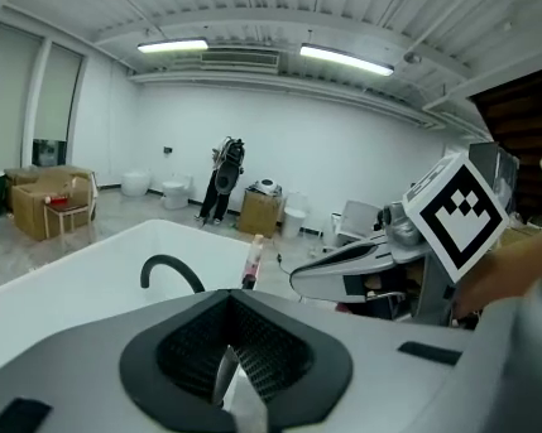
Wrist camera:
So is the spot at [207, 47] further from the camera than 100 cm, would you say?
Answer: yes
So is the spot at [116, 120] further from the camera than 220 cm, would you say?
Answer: yes
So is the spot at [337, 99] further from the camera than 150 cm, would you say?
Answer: yes
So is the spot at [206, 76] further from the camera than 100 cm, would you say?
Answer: yes
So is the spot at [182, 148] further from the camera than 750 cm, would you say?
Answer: no
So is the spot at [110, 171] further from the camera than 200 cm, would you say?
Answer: yes
